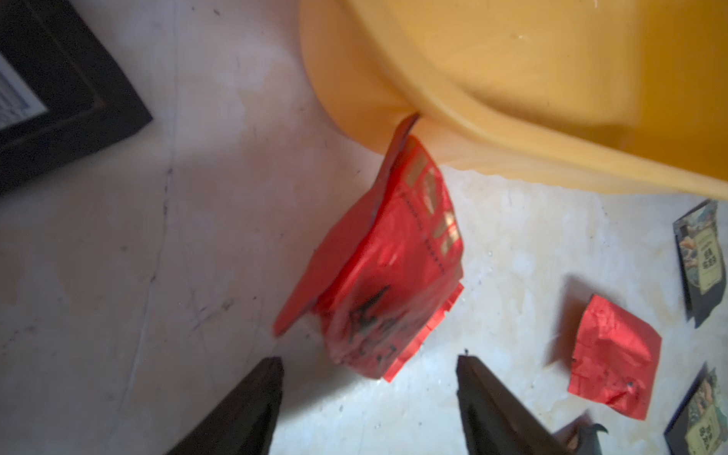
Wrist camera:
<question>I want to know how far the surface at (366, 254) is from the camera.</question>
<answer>0.061 m</answer>
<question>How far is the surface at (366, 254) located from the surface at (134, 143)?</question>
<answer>0.083 m</answer>
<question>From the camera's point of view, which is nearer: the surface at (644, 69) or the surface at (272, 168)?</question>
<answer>the surface at (272, 168)</answer>
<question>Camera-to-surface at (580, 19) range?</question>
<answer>0.156 m</answer>
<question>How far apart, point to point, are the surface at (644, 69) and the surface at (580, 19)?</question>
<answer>0.061 m</answer>
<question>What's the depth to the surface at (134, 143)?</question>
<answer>0.083 m</answer>
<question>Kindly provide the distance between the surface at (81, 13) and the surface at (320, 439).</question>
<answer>0.158 m</answer>
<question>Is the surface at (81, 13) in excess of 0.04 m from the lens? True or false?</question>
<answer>true</answer>
